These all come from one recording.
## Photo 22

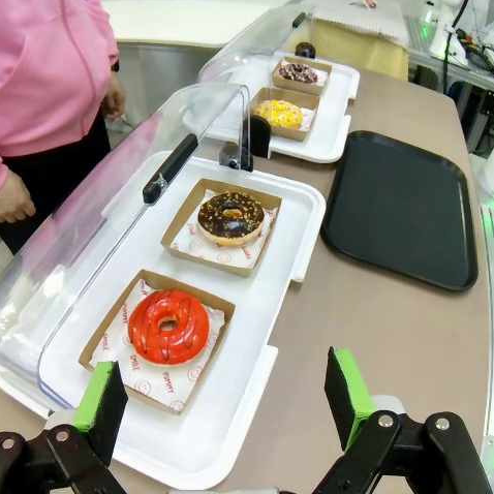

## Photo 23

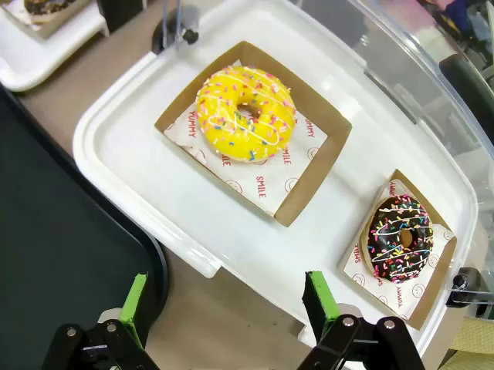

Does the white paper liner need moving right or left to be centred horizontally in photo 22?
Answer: right
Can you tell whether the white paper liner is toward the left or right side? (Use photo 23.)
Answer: right
